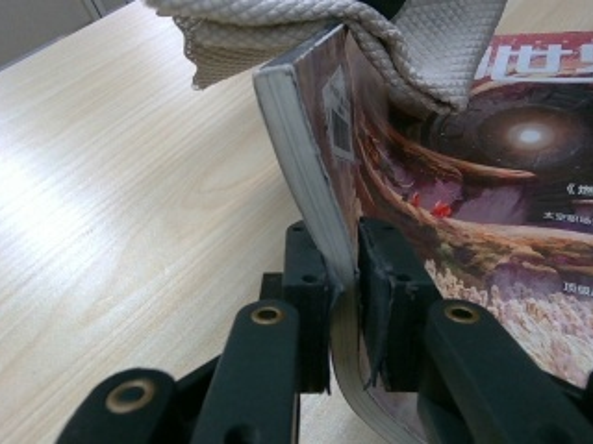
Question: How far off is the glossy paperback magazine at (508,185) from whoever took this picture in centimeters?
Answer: Roughly 17.7 cm.

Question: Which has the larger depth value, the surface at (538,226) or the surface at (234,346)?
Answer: The surface at (538,226).

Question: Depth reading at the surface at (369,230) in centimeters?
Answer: Roughly 9.8 cm.

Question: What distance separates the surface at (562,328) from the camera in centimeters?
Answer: Roughly 12.0 cm.

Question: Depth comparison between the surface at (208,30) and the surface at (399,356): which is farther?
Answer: The surface at (208,30).

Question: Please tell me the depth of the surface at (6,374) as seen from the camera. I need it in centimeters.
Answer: Roughly 17.3 cm.

